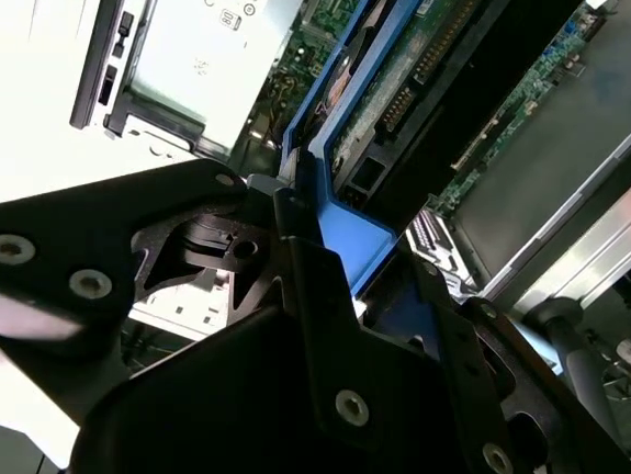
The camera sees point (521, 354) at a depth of 11 cm.
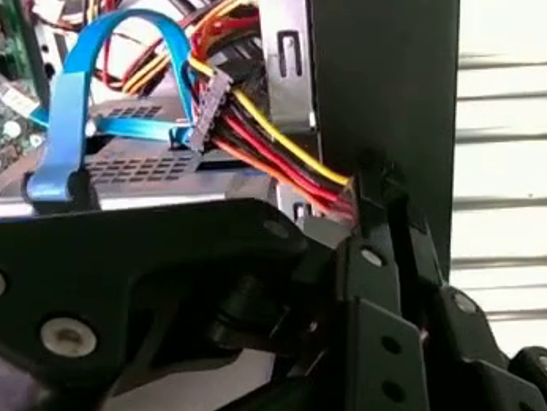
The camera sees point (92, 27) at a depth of 17 cm.
